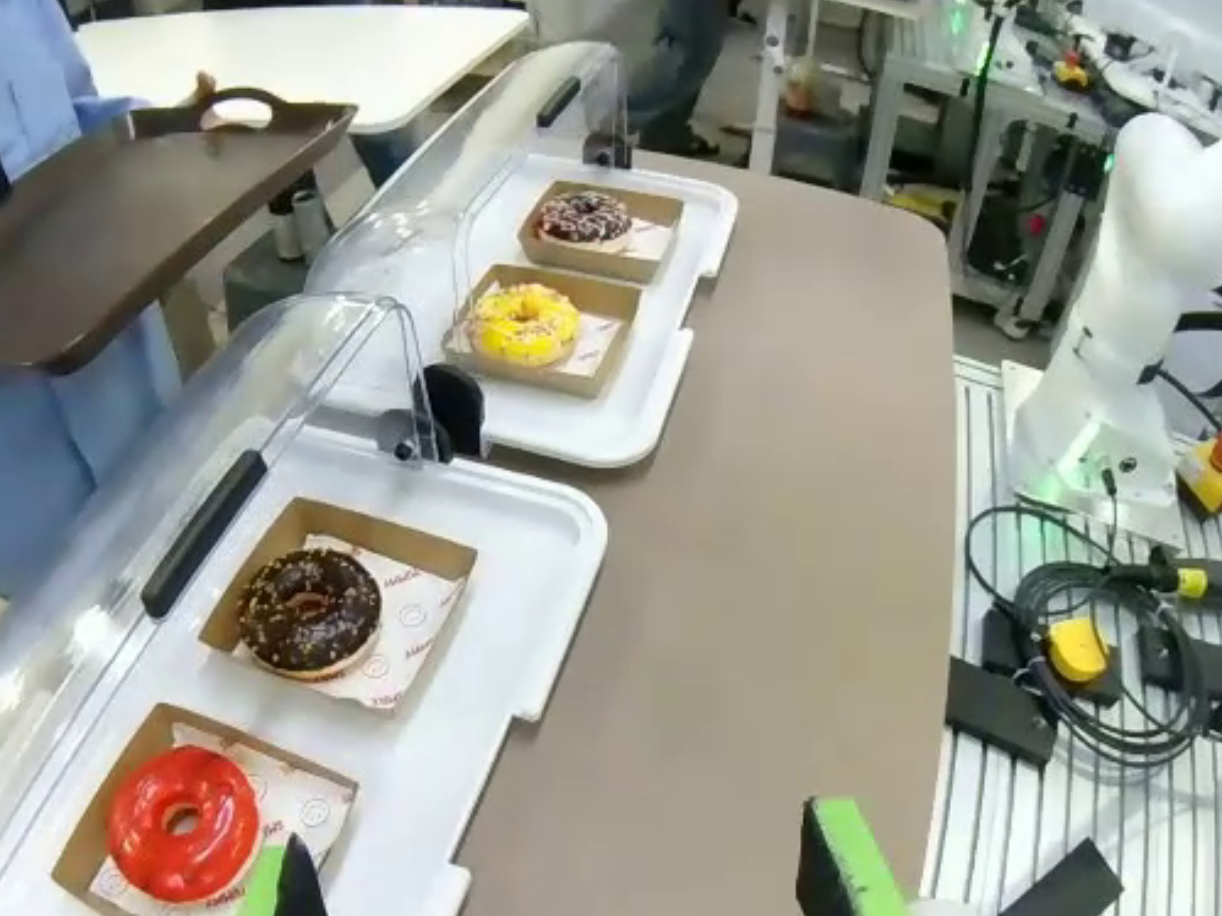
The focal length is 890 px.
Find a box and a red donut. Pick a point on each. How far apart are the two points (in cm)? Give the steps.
Box: at (611, 307), depth ≈ 76.9 cm
Red donut: at (192, 787), depth ≈ 47.8 cm
Difference across the image ≈ 45.9 cm
Depth difference = 76.9 - 47.8 = 29.1 cm
Straight-line distance = √(difference across the image² + depth difference²) = √(45.9² + 29.1²) = 54.3 cm
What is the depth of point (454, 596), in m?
0.57
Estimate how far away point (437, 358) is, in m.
0.71
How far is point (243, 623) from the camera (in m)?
0.55
